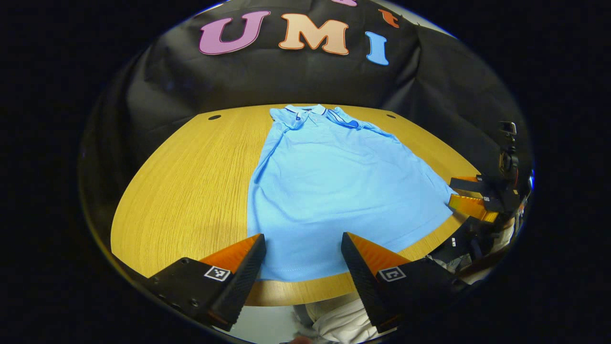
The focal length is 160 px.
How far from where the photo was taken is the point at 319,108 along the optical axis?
549mm

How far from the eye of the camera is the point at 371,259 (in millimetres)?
90

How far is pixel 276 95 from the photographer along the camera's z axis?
606mm

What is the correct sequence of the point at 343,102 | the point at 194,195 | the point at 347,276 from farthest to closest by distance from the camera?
the point at 343,102 > the point at 194,195 > the point at 347,276

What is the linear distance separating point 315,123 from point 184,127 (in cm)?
50.9

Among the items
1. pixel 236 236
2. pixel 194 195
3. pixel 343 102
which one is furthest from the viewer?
pixel 343 102

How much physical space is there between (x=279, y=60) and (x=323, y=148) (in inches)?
21.46

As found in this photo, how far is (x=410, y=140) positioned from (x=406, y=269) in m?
0.50

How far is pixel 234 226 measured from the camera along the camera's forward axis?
6.58 inches

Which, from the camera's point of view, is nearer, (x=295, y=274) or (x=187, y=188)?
(x=295, y=274)

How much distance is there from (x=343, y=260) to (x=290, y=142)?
27.8 cm

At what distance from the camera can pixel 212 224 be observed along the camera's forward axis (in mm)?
163

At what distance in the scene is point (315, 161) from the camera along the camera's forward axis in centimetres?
27.6

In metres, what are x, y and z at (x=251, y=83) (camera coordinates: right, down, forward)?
(-0.235, -0.459, 0.533)

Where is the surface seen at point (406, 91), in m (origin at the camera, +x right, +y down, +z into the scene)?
(0.622, -0.579, 0.638)

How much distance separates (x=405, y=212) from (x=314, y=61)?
726mm

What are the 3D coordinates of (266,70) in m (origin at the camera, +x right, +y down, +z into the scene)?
(-0.168, -0.516, 0.499)

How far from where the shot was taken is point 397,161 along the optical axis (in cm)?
29.8

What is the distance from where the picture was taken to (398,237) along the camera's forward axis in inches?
6.37

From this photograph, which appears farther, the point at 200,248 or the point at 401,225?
the point at 401,225

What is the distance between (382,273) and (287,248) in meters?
0.11

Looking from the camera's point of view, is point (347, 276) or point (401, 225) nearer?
point (347, 276)

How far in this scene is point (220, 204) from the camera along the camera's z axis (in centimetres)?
19.0
